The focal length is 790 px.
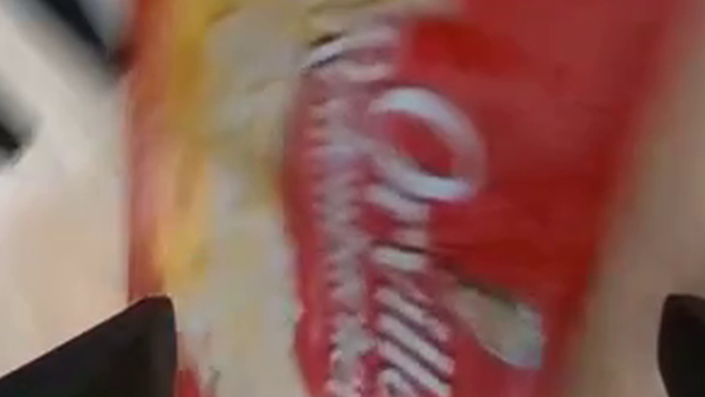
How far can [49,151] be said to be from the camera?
211 millimetres

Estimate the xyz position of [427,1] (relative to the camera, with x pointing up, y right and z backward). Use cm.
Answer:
(2.9, 1.1, -11.5)

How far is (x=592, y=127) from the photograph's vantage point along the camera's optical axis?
10.8cm

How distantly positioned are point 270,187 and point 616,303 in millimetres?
65

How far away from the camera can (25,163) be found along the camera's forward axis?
0.221 metres

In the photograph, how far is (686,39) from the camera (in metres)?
0.104

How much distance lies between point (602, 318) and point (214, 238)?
0.079 meters

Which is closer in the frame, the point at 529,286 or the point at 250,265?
the point at 529,286

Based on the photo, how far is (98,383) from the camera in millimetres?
79

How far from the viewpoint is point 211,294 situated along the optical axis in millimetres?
166

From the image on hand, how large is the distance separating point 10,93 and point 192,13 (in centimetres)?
9.6

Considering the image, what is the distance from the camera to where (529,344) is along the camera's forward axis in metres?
0.120

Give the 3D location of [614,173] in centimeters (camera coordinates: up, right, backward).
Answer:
(0.4, 3.7, -10.9)

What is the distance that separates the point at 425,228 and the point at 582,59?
0.120 feet

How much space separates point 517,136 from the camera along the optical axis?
0.370ft

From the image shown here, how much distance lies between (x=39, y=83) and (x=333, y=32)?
11.4cm

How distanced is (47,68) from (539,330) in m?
0.149

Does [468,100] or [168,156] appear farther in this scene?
[168,156]

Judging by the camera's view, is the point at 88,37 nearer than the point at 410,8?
No

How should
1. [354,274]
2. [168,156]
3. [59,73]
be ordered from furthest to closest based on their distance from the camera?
[59,73]
[168,156]
[354,274]

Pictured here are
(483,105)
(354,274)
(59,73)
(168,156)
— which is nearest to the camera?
(483,105)

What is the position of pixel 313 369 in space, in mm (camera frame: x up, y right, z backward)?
(-32, -7, -149)

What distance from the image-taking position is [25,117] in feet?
0.711
